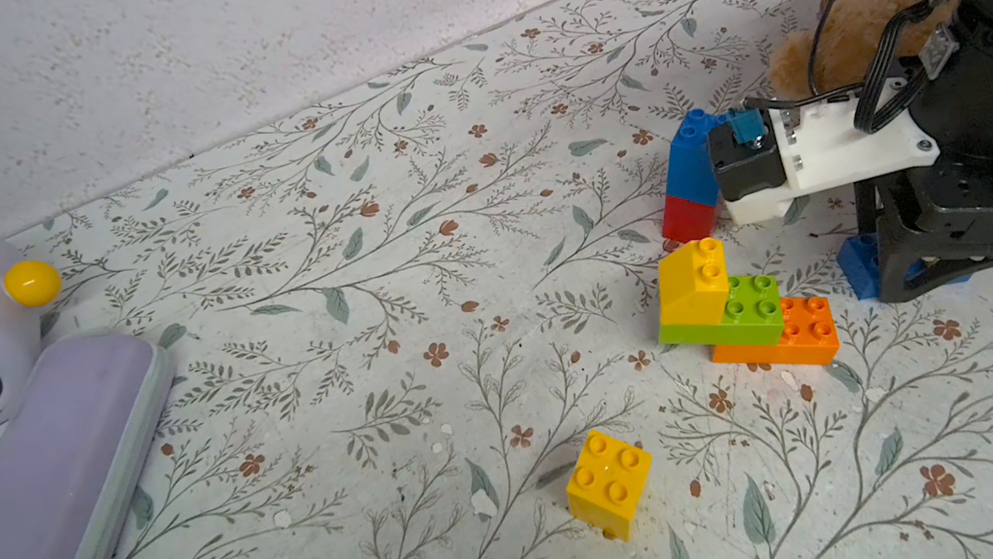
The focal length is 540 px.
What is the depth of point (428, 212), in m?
0.420
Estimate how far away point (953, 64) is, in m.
0.230
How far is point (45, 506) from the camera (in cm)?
28.1
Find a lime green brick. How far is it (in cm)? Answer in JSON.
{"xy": [752, 312], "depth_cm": 28.5}
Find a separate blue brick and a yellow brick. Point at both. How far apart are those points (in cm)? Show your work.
Separate blue brick: at (688, 182), depth ≈ 33.0 cm
Yellow brick: at (614, 466), depth ≈ 25.1 cm
Difference across the image ≈ 15.2 cm
Depth difference = 33.0 - 25.1 = 7.9 cm
Distance = √(difference across the image² + depth difference²) = √(15.2² + 7.9²) = 17.1 cm
